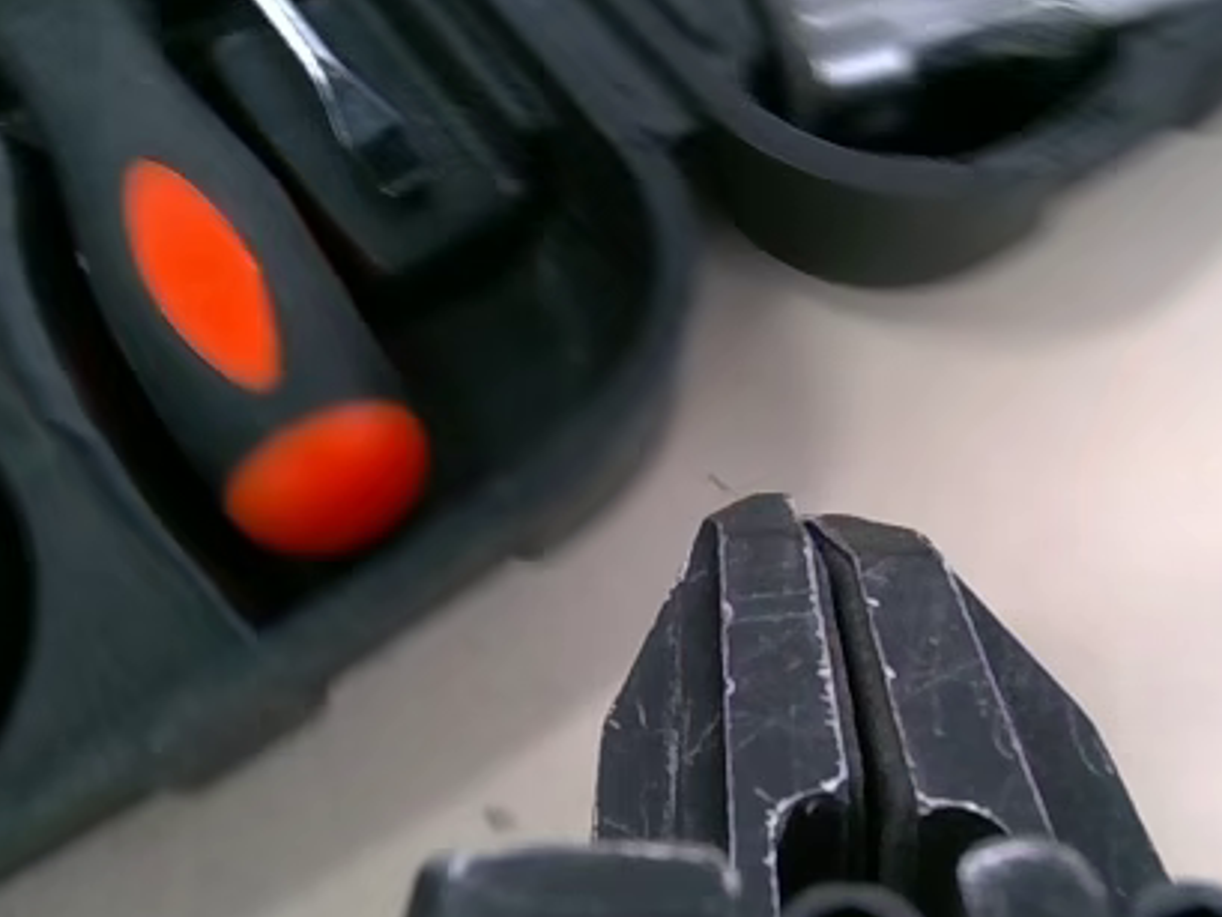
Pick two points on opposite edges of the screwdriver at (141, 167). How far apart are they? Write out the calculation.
True size ~ 2.1 cm
Edge pixels: (69, 211), (220, 119)
Apparent size = sqrt((220 - 69)**2 + (211 - 119)**2) = 177 px
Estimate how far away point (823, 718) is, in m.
0.07
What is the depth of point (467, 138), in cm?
15.0
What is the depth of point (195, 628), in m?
0.12
